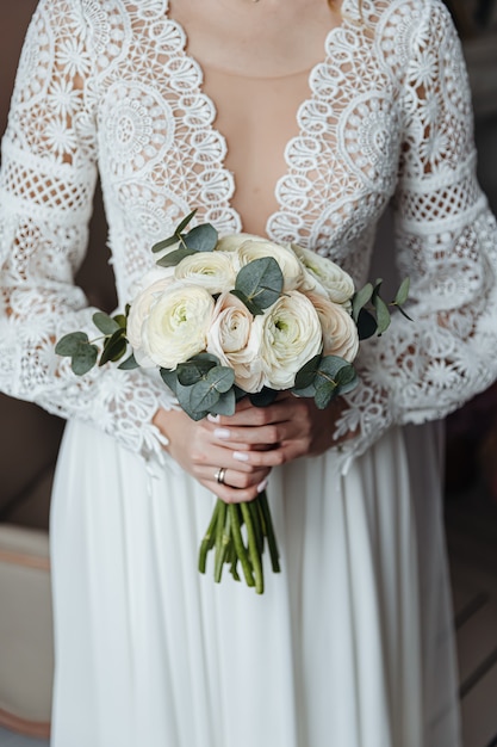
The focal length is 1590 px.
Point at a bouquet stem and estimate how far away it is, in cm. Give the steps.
Pixel: (237, 543)
Endpoints: (241, 504), (247, 585)
Size in the image = sqrt((247 - 241)^2 + (585 - 504)^2) = 81 px
Physical size ≈ 7.7 cm
Distance from the camera = focal length * physical size / size in the image = 1590 * 7.7 / 81 = 151.1 cm
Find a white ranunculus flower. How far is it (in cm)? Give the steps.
Pixel: (236, 341)
Endpoints: (222, 294), (253, 391)
Size in the image = sqrt((253 - 222)^2 + (391 - 294)^2) = 102 px
Physical size ≈ 8.4 cm
Distance from the camera = focal length * physical size / size in the image = 1590 * 8.4 / 102 = 130.9 cm
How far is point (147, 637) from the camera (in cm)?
158.1
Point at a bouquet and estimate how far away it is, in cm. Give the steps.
Pixel: (238, 347)
Endpoints: (231, 573), (242, 236)
Size in the image = sqrt((242 - 231)^2 + (573 - 236)^2) = 337 px
Physical size ≈ 28.0 cm
Distance from the camera = focal length * physical size / size in the image = 1590 * 28.0 / 337 = 132.1 cm
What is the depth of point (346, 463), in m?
1.60
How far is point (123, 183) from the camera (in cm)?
149.8
